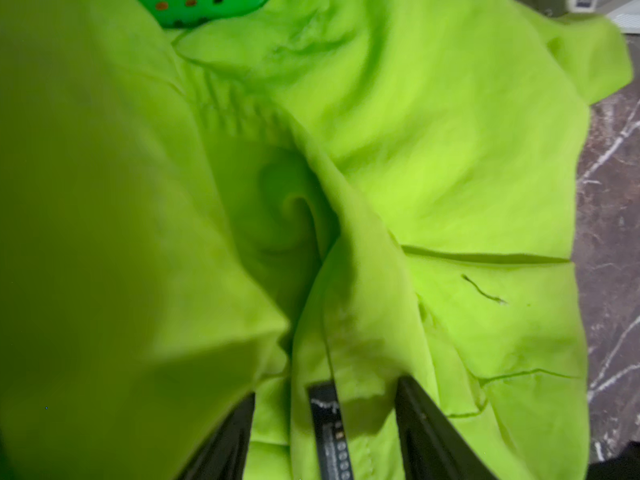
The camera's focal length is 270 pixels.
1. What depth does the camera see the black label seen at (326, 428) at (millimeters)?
Approx. 91 millimeters.
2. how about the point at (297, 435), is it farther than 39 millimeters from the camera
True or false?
True.
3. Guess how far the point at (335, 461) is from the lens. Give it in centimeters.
Approx. 9.1 centimeters.
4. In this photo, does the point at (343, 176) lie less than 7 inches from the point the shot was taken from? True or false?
True.
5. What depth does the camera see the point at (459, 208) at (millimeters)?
Approx. 113 millimeters.
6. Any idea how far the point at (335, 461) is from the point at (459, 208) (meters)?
Approx. 0.101 meters.
